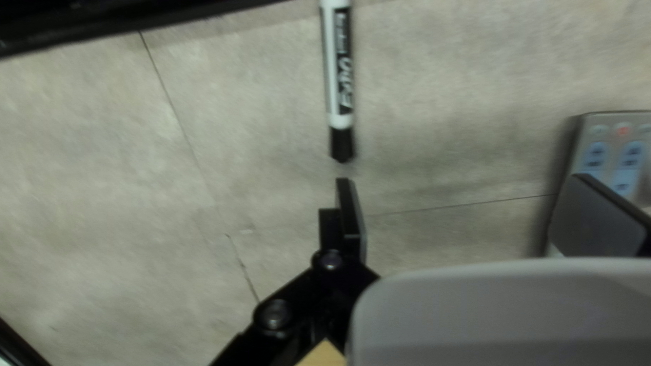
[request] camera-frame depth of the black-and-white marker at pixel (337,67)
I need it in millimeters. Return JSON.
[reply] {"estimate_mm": 238}
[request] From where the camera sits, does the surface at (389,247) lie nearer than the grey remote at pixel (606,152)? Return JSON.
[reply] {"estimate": false}
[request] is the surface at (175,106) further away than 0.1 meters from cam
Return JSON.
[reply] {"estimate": true}
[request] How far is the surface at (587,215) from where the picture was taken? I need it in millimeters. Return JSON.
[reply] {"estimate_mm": 133}
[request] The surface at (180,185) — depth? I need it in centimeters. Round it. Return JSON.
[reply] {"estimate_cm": 31}
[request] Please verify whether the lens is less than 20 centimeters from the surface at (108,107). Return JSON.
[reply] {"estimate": false}
